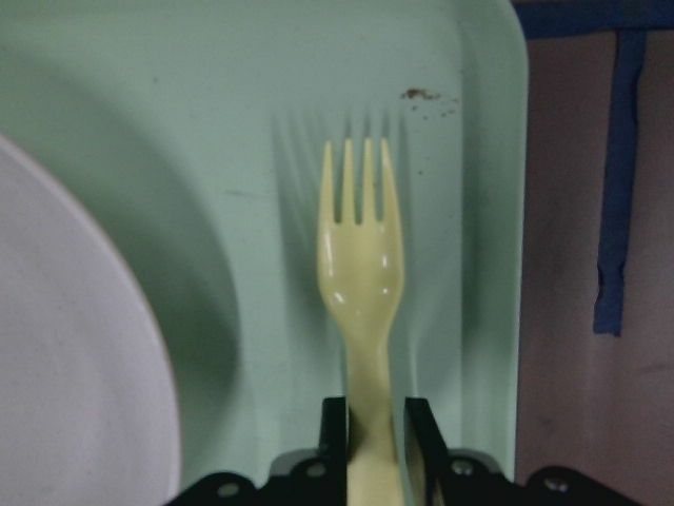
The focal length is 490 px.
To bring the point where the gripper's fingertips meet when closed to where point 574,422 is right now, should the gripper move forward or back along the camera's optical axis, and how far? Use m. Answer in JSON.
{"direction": "forward", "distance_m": 0.019}

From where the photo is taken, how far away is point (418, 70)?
0.142 meters

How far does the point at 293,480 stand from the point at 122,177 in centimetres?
9.6

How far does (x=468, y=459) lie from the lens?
11.8cm

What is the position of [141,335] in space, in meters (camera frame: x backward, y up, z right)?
(-0.135, -0.022, -0.054)

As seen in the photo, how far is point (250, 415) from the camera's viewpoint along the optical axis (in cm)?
16.6

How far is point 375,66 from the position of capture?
0.141 metres

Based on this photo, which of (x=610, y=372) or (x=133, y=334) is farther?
(x=610, y=372)

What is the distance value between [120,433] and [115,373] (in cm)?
2.4

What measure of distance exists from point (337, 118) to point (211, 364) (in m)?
0.088

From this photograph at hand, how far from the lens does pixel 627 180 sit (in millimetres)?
159

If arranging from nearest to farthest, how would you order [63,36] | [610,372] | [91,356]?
1. [63,36]
2. [91,356]
3. [610,372]

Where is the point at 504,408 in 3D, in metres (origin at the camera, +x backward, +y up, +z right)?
(-0.172, -0.054, 0.059)

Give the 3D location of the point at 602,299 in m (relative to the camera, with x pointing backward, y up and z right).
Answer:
(-0.169, -0.016, 0.092)

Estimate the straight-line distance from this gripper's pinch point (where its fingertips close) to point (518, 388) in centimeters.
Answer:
5.5

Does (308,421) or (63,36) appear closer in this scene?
(63,36)

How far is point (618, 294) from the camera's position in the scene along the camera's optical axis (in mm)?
169

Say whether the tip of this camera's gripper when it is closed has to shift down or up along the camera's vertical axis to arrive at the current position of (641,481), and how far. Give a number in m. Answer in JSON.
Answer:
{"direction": "down", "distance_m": 0.031}

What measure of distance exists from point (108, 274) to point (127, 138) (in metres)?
0.040

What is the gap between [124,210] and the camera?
0.144m

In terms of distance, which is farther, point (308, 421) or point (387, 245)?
point (308, 421)

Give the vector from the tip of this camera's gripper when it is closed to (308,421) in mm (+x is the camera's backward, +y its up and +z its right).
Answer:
(-8, 0, -23)

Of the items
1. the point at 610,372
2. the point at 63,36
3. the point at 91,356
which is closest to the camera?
the point at 63,36

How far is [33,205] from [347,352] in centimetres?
9.8

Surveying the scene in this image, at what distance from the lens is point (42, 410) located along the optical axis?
15.7 cm

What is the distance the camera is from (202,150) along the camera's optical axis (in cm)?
14.3

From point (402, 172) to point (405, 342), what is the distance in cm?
5.7
